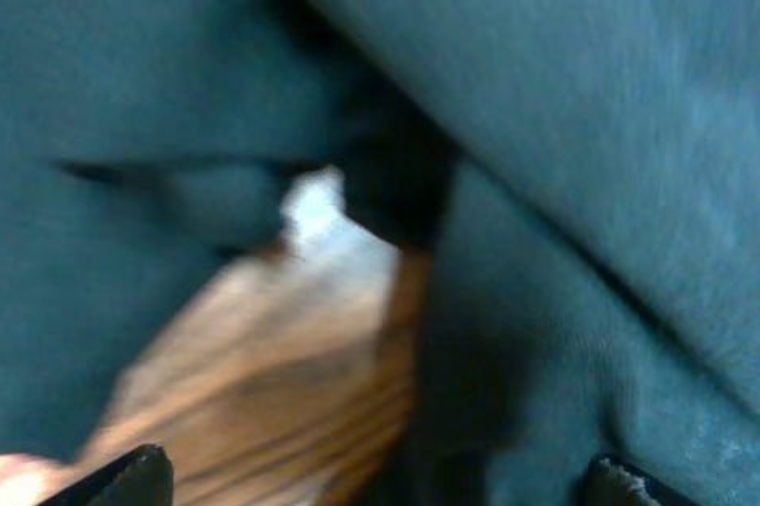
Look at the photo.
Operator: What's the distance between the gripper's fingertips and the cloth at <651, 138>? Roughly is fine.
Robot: 8cm
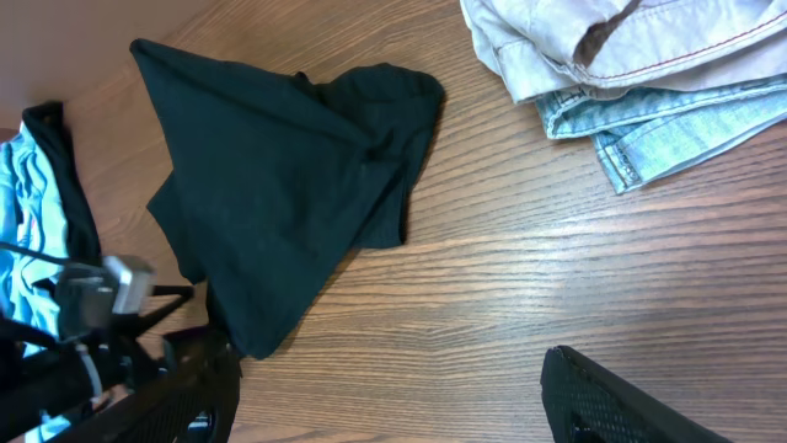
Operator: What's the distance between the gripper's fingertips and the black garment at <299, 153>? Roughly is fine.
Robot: 34cm
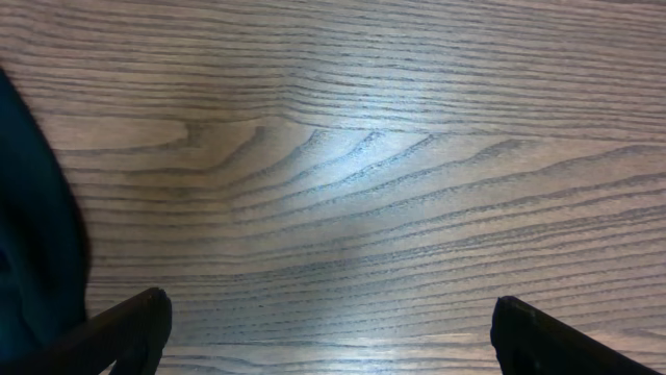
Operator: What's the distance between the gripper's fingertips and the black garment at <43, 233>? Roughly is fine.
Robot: 15cm
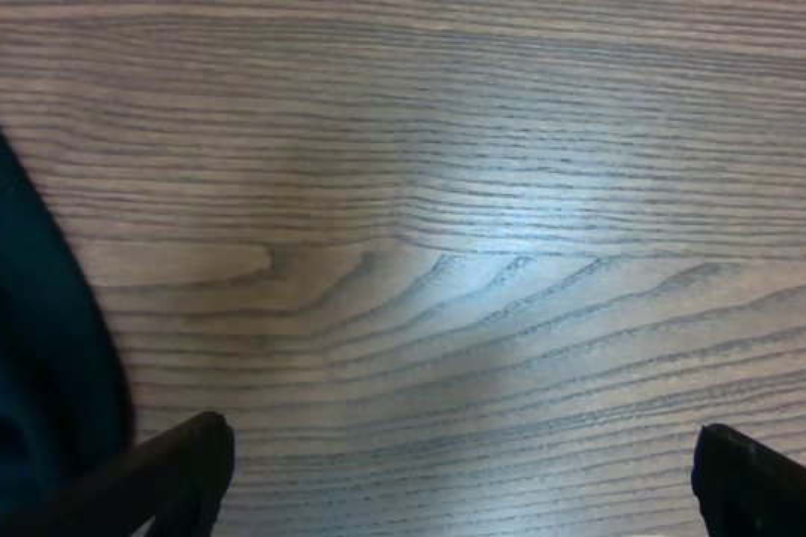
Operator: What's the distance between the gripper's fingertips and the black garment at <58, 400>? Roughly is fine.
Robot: 15cm
